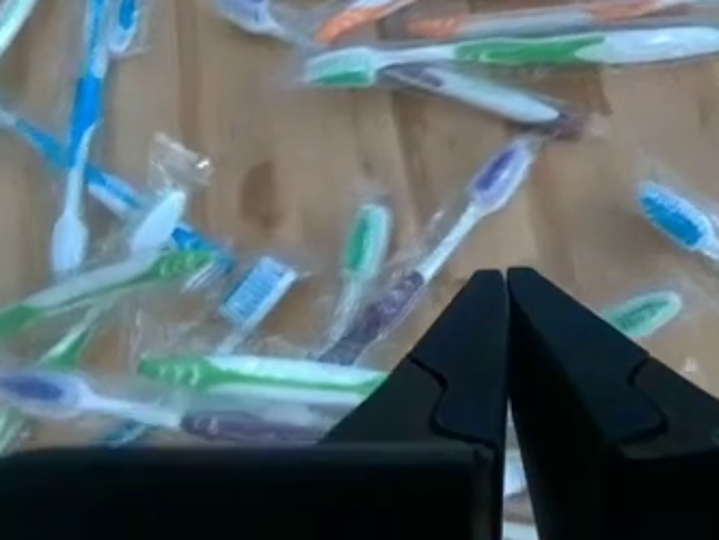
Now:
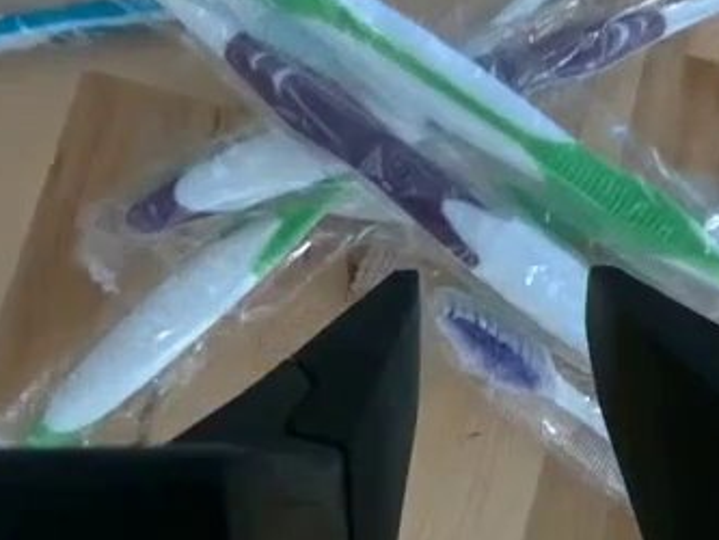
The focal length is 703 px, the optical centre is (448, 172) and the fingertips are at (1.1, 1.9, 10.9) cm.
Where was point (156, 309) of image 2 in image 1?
out of view
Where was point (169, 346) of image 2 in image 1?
out of view
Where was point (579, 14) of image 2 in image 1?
[375, 293]
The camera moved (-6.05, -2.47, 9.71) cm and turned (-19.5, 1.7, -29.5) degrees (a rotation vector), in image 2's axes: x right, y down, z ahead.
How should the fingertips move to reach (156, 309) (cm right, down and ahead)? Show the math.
Same point in image 1: out of view, so can't triangulate
Depth by eye ≈ 14.2 cm
Right of the camera = (x - centre x) · depth / focal length = (156 - 448) · 14.2 / 703 = -5.9 cm
Down from the camera = (y - centre y) · depth / focal length = (309 - 172) · 14.2 / 703 = 2.8 cm
From the fingertips = (right, down, depth) - fingertips = (-5.9, 2.8, 14.2) - (1.1, 1.9, 10.9) = (-7.0, 0.9, 3.3) cm
If I closed now, would that point be between the fingertips? no
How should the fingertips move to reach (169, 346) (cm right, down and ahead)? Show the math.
Same point in image 1: out of view, so can't triangulate
Depth by eye ≈ 14.2 cm
Right of the camera = (x - centre x) · depth / focal length = (169 - 448) · 14.2 / 703 = -5.6 cm
Down from the camera = (y - centre y) · depth / focal length = (346 - 172) · 14.2 / 703 = 3.5 cm
From the fingertips = (right, down, depth) - fingertips = (-5.6, 3.5, 14.2) - (1.1, 1.9, 10.9) = (-6.7, 1.6, 3.3) cm
If I closed now, would that point be between the fingertips? no
